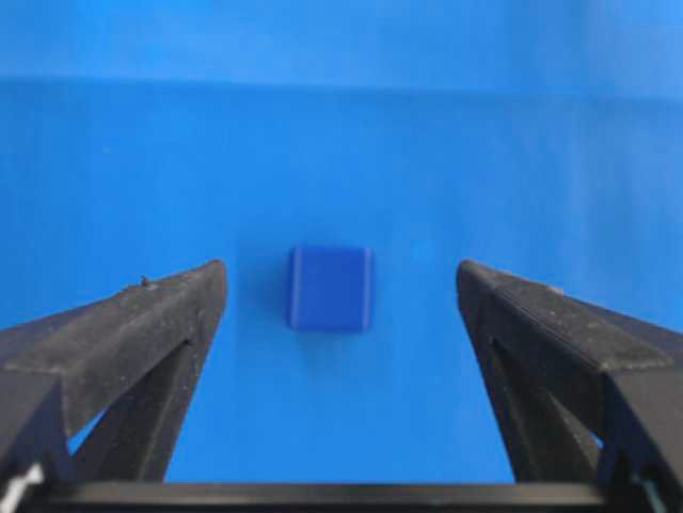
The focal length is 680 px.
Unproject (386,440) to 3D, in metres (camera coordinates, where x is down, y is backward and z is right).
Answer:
(0.094, -0.340, 0.029)

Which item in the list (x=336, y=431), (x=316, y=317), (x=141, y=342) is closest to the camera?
(x=141, y=342)

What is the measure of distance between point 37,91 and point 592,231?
0.302 meters

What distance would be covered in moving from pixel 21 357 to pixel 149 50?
297 millimetres

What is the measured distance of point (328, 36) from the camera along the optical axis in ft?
1.208

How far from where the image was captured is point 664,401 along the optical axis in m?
0.087

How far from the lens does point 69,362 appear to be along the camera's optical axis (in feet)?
0.317

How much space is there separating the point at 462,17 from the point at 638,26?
0.098 m

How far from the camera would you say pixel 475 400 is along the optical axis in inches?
13.54

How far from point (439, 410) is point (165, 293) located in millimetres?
238

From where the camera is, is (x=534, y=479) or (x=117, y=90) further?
(x=117, y=90)

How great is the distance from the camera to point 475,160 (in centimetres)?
36.1

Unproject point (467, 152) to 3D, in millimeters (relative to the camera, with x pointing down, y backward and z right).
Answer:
(-53, -362, 74)

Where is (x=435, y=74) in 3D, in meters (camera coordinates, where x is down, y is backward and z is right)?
(-0.096, -0.367, 0.058)

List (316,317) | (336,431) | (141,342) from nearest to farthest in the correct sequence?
1. (141,342)
2. (316,317)
3. (336,431)

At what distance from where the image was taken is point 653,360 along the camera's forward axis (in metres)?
0.094

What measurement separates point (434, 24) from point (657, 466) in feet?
1.064

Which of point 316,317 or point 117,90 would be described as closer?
point 316,317

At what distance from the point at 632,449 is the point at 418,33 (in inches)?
12.50

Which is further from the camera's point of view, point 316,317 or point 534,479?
point 316,317

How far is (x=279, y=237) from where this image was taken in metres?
0.352

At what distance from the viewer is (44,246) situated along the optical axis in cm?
34.7

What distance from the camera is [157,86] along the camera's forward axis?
0.361 m
